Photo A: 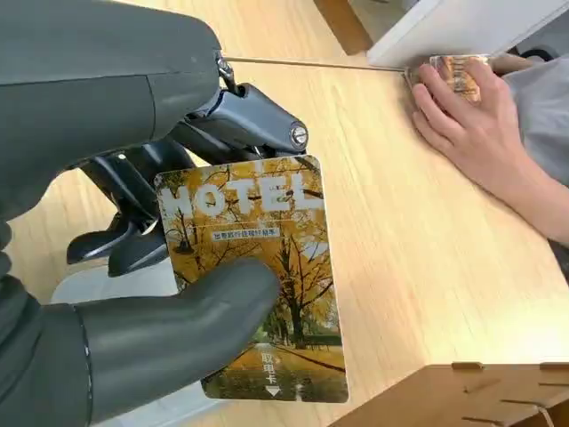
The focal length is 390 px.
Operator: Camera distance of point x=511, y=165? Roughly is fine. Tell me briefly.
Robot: Maybe 0.40 m.
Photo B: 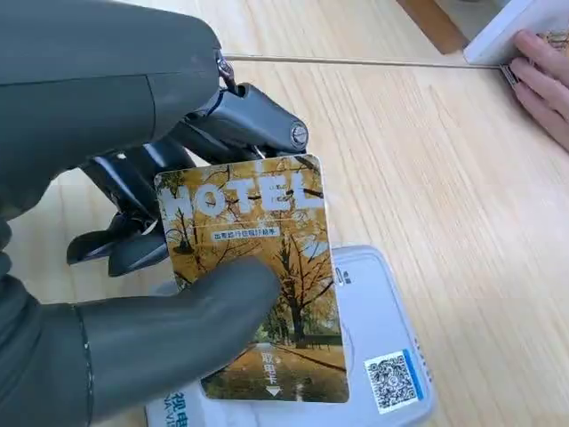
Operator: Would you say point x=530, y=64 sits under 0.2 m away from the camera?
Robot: no
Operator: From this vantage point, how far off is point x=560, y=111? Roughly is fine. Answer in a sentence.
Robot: Its depth is about 0.35 m.
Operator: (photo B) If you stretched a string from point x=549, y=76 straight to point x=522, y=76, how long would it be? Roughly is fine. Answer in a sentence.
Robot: The distance is about 0.02 m.
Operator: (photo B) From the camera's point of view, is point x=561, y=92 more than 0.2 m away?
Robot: yes
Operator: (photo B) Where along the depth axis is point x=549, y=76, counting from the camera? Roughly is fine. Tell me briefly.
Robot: Around 0.36 m.
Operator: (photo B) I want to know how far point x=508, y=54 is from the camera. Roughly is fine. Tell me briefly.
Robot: Looks like 0.38 m.
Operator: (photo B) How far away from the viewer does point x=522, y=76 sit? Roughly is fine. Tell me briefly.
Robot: Around 0.37 m.
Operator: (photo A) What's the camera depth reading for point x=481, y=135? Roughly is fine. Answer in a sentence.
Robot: Its depth is about 0.39 m.
